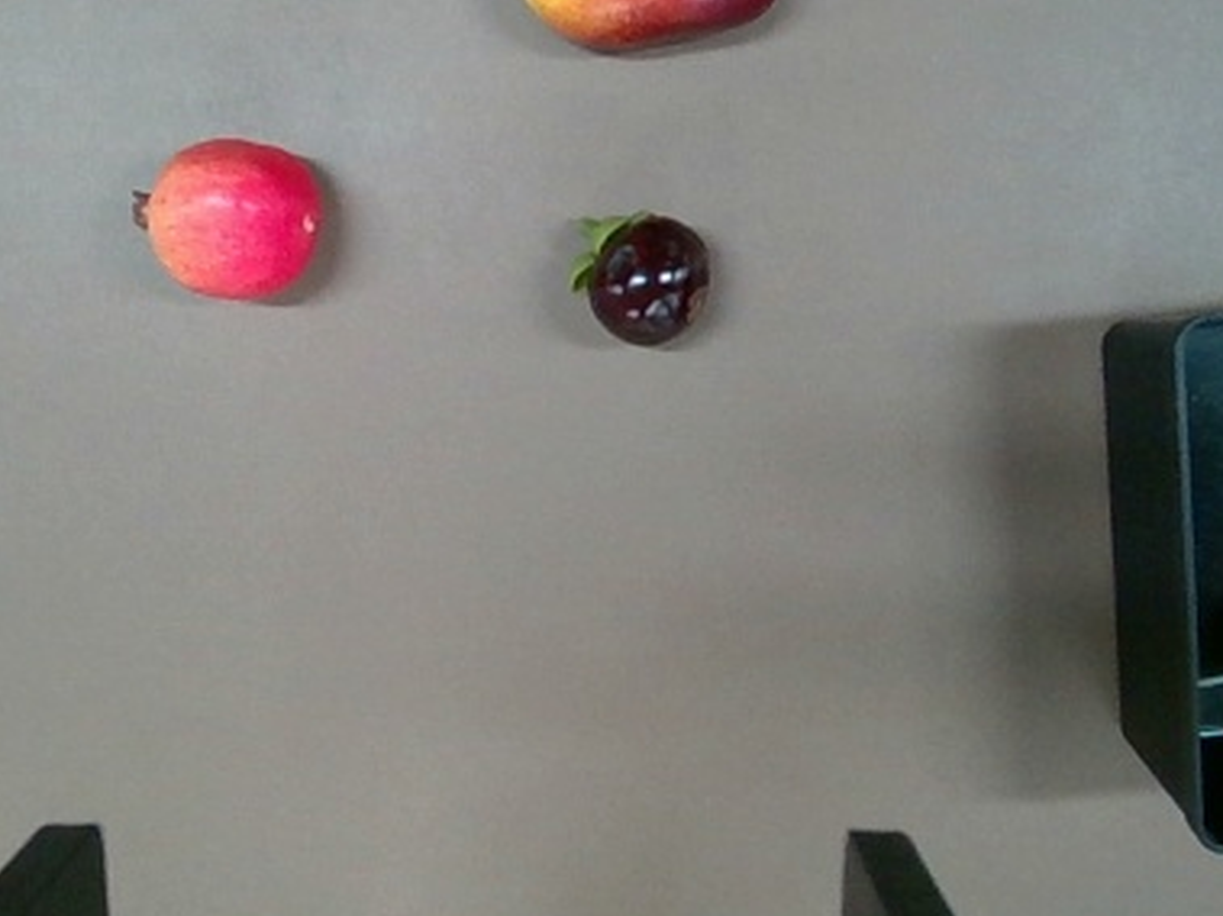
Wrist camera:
Any idea how wide the red round fruit is? A rough figure will do. 87mm
how far away is the box located at column 1172, row 575 from the red round fruit located at column 240, row 217
A rough figure will do. 447mm
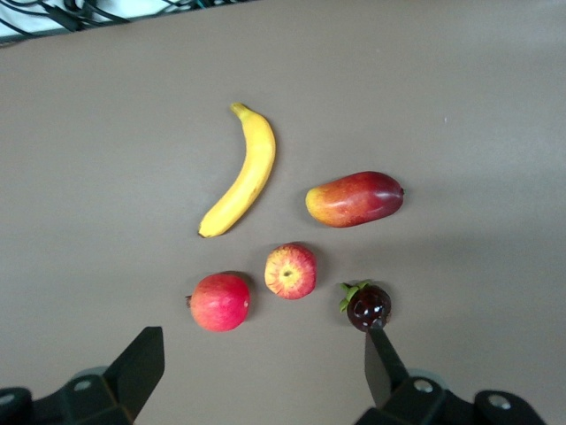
Any idea how wide the red fruit is? A rough figure will do. 79mm
how far away is the red fruit located at column 219, row 303 from the banana located at column 243, row 172
A rough figure will do. 172mm
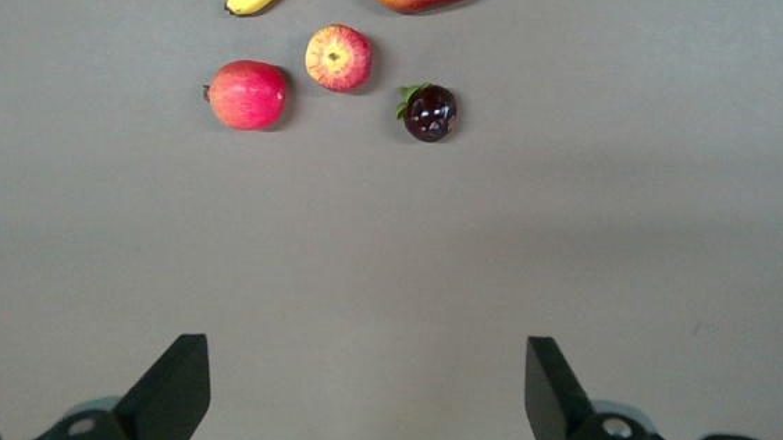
Any idea how wide the plain red round fruit located at column 246, row 93 is? A rough figure will do. 83mm
how far away is the plain red round fruit located at column 246, row 93 from the dark purple fruit located at column 430, row 110
A rough figure will do. 191mm
